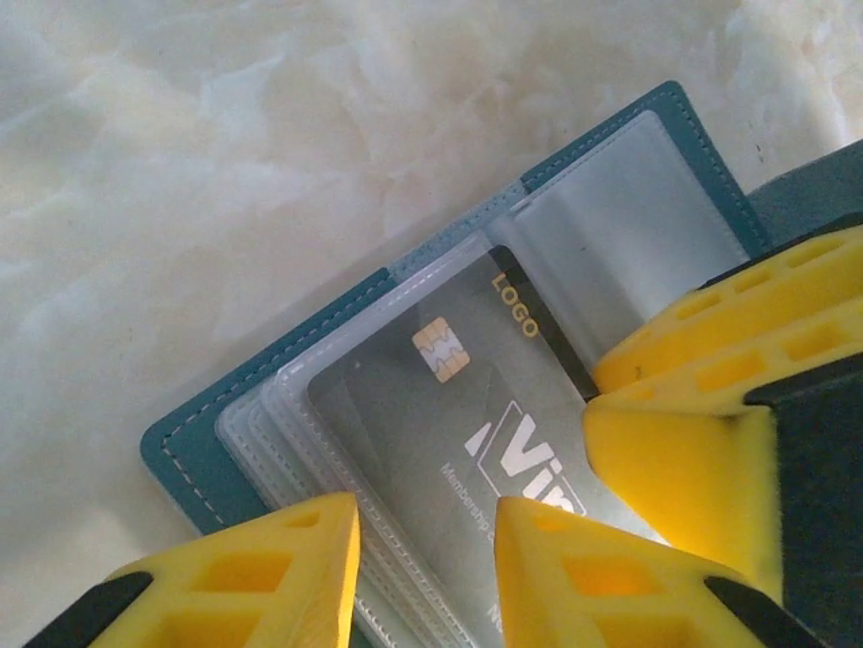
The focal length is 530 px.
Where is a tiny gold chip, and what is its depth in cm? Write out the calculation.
Pixel: (444, 351)
Edges: (426, 327), (456, 371)
Size in pixels = √((456 - 426)² + (371 - 327)²) = 53 px
Actual size ≈ 1.1 cm
Distance from the camera = focal length × actual size / size in pixels = 530 × 1.1 / 53 = 11.0 cm
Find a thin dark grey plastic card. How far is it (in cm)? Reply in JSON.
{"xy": [459, 407], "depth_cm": 10.6}
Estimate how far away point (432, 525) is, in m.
0.100
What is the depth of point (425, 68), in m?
0.131
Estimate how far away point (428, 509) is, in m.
0.100
